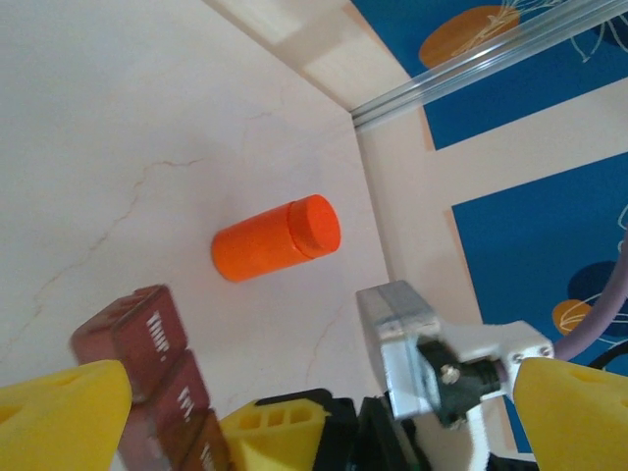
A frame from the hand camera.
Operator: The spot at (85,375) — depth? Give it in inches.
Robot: The spot at (85,375) sits about 3.2 in away.
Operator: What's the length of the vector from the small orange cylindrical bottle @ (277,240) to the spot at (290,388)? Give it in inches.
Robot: approx 6.6 in
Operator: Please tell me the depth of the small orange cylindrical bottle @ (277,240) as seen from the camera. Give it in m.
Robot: 0.312 m from the camera.
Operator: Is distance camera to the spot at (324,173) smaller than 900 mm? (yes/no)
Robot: yes
